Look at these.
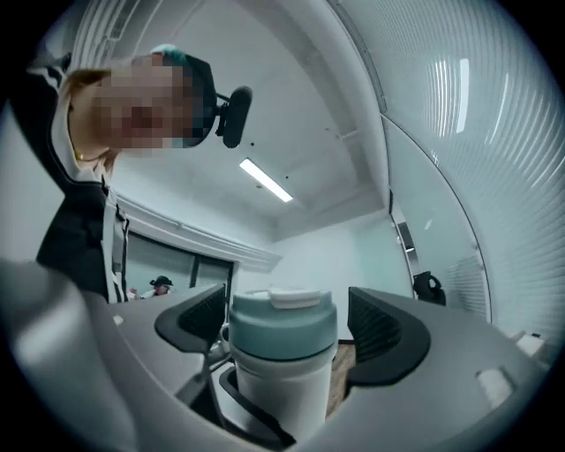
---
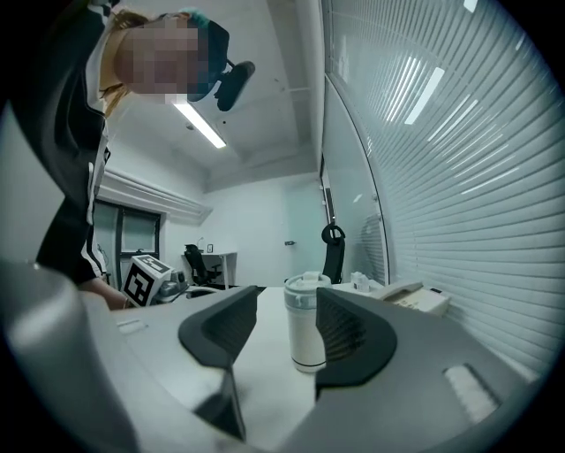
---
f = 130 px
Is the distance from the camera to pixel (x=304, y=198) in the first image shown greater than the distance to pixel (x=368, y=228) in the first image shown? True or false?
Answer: true
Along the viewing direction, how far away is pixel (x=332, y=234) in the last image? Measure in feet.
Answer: Maybe 3.0 ft.
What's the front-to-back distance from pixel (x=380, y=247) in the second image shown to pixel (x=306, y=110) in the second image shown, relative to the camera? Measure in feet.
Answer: It's 4.8 ft deeper.
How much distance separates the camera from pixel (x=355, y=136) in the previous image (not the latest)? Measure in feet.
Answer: That's 5.4 ft.
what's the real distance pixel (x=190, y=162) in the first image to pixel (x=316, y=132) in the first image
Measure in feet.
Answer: Roughly 8.0 ft in a straight line.
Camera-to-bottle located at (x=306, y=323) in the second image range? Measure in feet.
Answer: The bottle located at (x=306, y=323) in the second image sits about 0.6 ft away.
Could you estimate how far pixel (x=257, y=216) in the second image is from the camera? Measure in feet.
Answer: I'd estimate 9.2 ft.
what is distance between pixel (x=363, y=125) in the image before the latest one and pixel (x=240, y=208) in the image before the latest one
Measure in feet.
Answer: The distance is about 9.8 ft.
